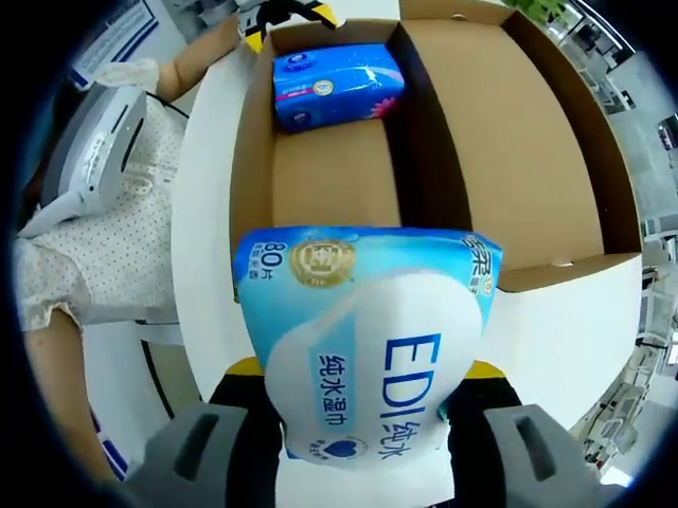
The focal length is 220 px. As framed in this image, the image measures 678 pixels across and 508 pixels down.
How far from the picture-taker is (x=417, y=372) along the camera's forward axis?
0.211 ft

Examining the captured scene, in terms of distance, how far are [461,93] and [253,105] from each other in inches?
6.71

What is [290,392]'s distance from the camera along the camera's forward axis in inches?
2.43

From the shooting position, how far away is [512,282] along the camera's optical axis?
0.321 ft

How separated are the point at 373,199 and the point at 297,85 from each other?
0.141m

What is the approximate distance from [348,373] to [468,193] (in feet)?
0.410

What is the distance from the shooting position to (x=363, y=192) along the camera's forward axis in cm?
21.5

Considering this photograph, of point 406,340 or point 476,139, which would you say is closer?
point 406,340

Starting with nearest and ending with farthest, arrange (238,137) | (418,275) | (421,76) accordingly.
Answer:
1. (418,275)
2. (238,137)
3. (421,76)

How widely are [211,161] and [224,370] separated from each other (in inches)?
9.73

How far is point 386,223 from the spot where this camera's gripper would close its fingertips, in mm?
123

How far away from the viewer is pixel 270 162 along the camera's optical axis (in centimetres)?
20.3

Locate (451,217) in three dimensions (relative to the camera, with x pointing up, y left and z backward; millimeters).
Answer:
(30, -69, -152)

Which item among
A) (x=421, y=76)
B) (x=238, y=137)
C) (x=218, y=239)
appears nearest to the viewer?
(x=238, y=137)

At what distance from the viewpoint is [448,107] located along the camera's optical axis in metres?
0.130

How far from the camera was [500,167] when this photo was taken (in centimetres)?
12.3

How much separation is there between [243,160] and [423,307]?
0.148 metres

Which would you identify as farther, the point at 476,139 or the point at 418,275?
the point at 476,139

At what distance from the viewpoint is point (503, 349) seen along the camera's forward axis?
8.41 inches

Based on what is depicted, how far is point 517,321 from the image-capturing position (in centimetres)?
21.7

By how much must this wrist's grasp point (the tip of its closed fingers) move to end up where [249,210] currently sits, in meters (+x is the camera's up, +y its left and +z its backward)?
(0.090, 0.090, -0.020)

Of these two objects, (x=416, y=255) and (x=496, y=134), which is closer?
(x=416, y=255)

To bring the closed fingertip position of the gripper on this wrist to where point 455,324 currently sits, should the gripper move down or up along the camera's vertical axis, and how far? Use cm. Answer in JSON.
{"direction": "up", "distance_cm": 3.4}

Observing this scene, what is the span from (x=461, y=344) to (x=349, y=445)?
0.200ft

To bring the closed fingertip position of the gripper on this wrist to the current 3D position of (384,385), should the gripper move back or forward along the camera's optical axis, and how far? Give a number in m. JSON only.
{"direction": "back", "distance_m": 0.065}

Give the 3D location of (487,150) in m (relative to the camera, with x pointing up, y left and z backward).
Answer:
(0.076, -0.092, -0.125)

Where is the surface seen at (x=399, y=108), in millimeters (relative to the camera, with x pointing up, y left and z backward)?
(164, -47, -202)
